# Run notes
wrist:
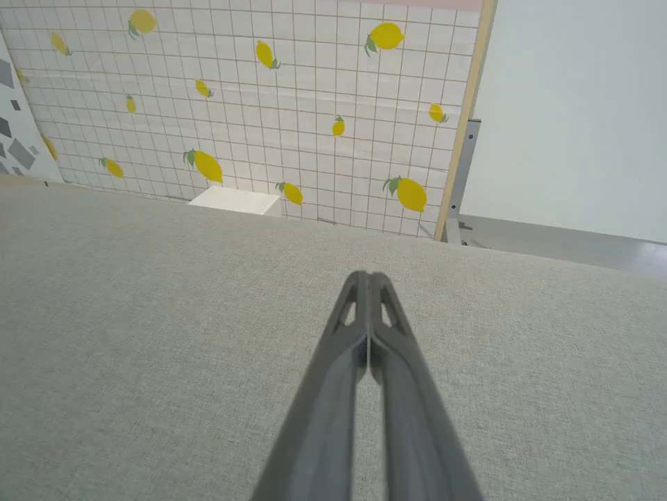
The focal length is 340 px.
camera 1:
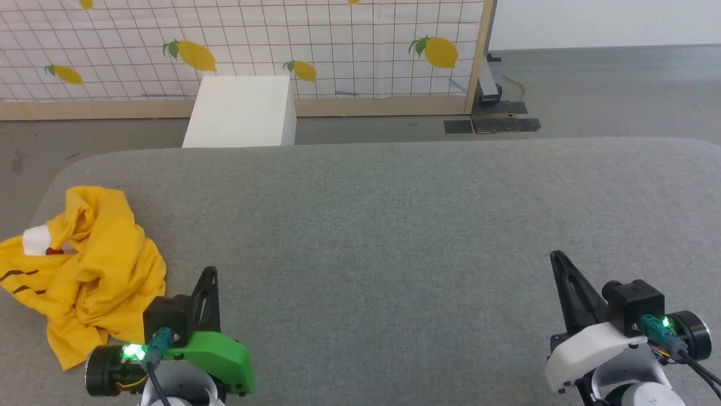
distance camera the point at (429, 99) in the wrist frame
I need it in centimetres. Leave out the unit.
75.4
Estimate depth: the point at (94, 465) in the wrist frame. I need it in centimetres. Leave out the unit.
20.0
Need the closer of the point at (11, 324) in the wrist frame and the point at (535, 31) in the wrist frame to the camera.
point at (11, 324) in the wrist frame
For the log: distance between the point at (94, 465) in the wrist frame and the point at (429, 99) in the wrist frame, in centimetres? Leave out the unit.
80.3
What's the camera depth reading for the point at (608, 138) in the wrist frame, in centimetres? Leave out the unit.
83.9
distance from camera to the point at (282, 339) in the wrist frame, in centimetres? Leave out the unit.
27.3
